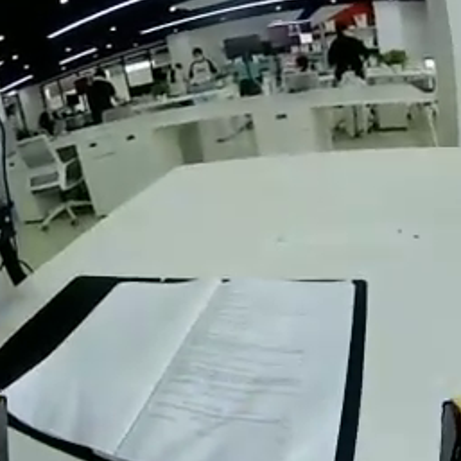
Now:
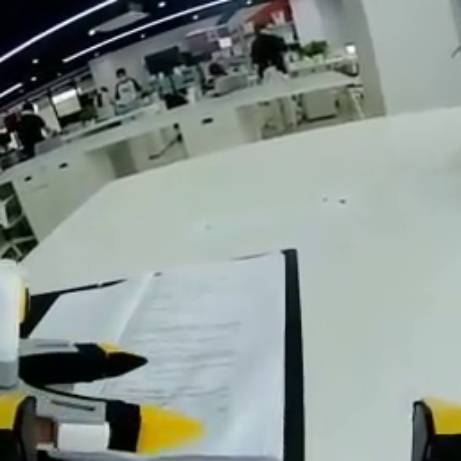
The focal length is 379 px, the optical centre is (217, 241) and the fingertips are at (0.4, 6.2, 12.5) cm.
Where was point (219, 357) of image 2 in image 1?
[281, 385]
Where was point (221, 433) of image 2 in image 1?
out of view
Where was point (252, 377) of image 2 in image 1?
[311, 412]
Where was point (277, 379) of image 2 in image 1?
[334, 417]
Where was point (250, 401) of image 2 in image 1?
[307, 437]
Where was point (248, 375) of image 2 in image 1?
[308, 409]
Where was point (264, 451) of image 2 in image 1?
out of view
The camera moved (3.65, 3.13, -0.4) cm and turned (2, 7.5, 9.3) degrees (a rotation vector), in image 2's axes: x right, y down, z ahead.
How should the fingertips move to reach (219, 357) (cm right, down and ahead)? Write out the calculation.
Match in image 1: (281, 385)
Lens distortion: too large to triangulate
Estimated depth: about 34.2 cm
Right of the camera: about 0.2 cm
Down from the camera: about 10.8 cm
Offset = (right, down, depth) - fingertips = (0.2, 10.8, 34.2) - (0.4, 6.2, 12.5) = (-0.2, 4.6, 21.7) cm
Is that point where the fingertips would close? no
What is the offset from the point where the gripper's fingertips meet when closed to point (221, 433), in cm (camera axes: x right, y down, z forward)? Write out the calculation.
Match in image 1: out of view, so can't triangulate
Estimated depth: about 25.7 cm
Right of the camera: about 0.3 cm
Down from the camera: about 14.3 cm
Offset = (right, down, depth) - fingertips = (0.3, 14.3, 25.7) - (0.4, 6.2, 12.5) = (-0.1, 8.1, 13.2) cm
Is that point where the fingertips would close? no
